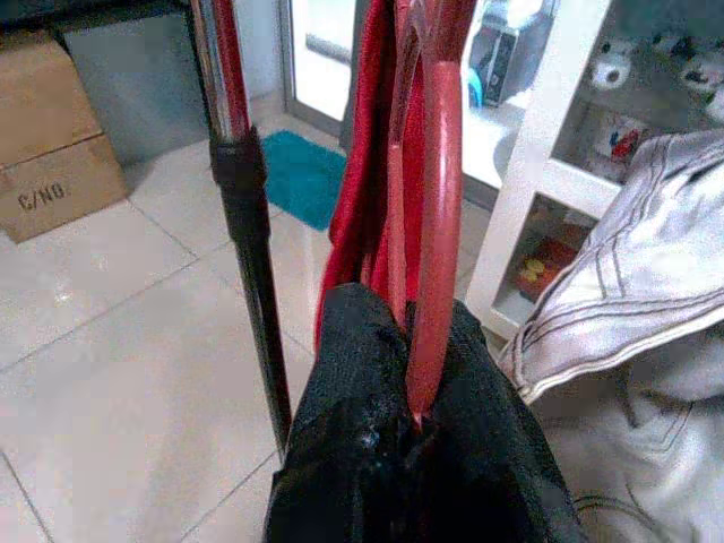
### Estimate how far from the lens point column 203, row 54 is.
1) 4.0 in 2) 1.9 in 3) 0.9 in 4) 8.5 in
4

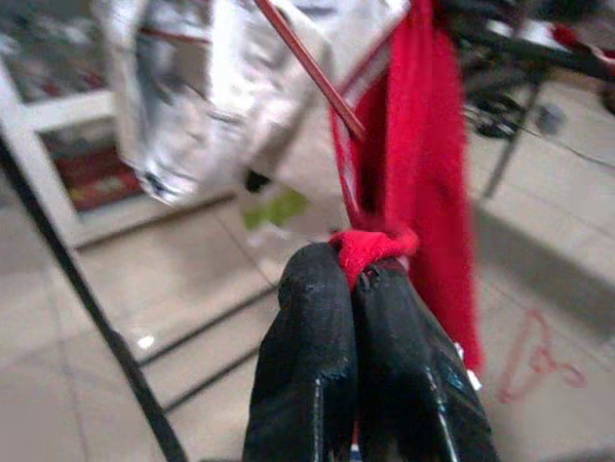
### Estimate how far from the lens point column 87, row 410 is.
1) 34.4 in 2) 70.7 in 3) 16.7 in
1

